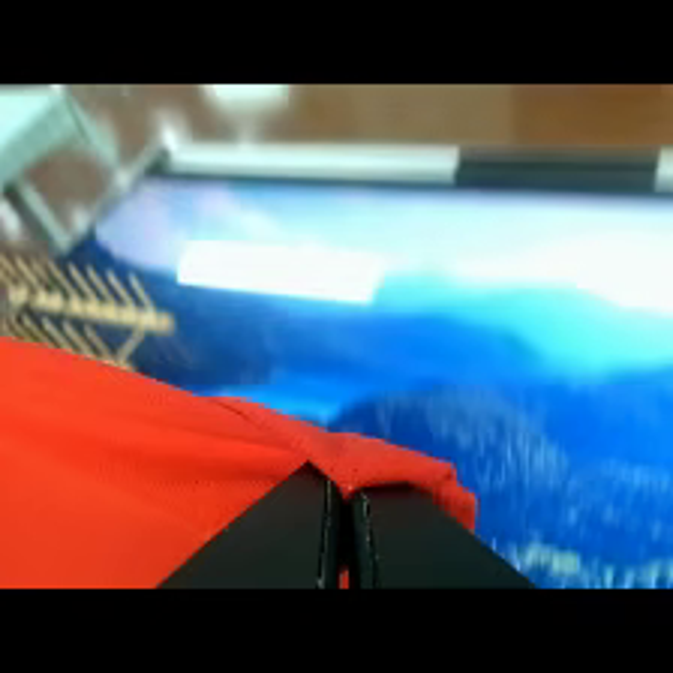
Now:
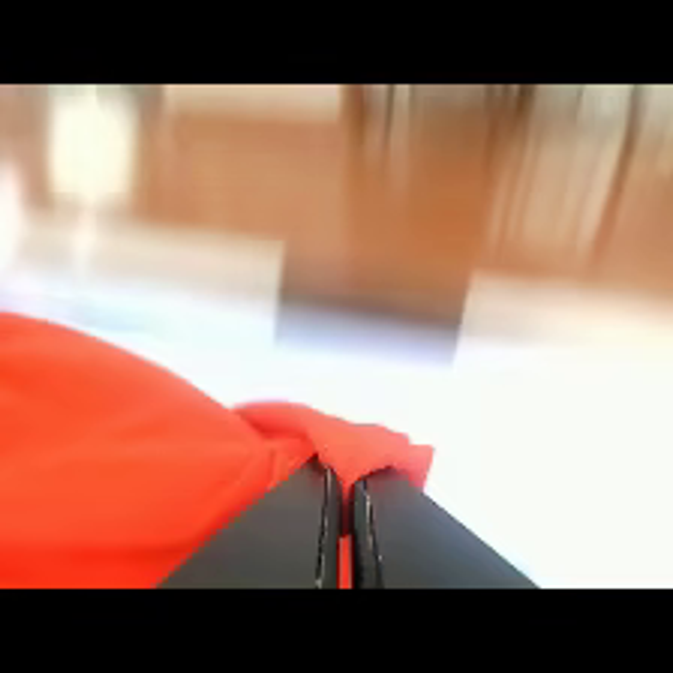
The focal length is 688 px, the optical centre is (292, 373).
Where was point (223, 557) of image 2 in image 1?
on the gripper
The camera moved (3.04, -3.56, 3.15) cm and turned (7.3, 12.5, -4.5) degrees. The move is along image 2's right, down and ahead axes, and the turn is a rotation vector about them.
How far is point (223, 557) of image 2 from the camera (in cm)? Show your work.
In image 1: it moves with the camera, so can't triangulate
Estimated depth ≈ 11.2 cm
